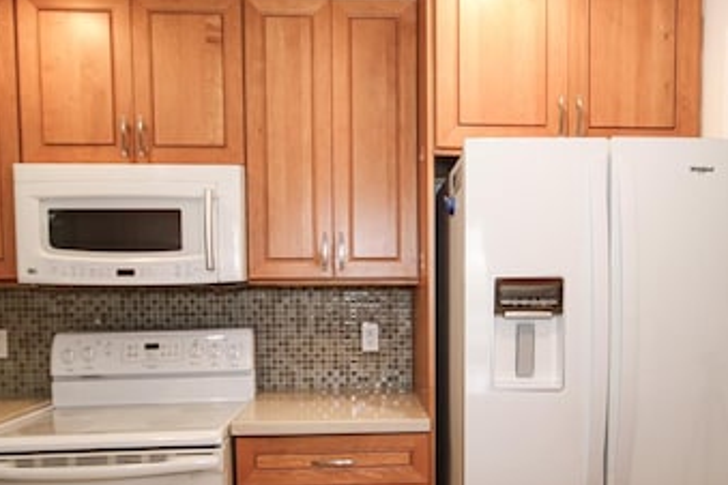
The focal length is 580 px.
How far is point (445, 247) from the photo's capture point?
2103 millimetres

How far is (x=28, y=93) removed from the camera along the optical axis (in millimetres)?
2217

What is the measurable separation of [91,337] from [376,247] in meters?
1.19

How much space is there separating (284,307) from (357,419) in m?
0.74

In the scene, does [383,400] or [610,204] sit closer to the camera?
[610,204]

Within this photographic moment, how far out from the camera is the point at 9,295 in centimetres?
246

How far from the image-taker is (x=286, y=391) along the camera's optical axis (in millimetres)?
2396

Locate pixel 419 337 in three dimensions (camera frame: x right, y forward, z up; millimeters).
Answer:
(221, 2198, -380)

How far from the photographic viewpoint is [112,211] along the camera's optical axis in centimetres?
213

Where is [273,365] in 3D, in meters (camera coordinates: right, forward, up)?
(-0.38, 2.43, -0.54)

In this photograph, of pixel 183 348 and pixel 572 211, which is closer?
pixel 572 211

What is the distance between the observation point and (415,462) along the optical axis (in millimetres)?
1829

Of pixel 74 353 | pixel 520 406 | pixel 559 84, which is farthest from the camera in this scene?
pixel 74 353

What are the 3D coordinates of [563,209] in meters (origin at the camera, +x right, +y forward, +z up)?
(0.56, 1.60, 0.08)

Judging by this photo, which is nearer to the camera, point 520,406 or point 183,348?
point 520,406

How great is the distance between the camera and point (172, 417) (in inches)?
79.4

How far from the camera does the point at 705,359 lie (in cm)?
155

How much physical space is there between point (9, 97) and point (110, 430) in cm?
125

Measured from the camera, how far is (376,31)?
2260 millimetres

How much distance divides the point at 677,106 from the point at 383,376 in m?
1.50

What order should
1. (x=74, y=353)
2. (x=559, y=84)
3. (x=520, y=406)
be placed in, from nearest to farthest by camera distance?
1. (x=520, y=406)
2. (x=559, y=84)
3. (x=74, y=353)

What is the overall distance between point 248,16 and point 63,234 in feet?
3.38

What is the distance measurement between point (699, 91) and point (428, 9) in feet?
3.09
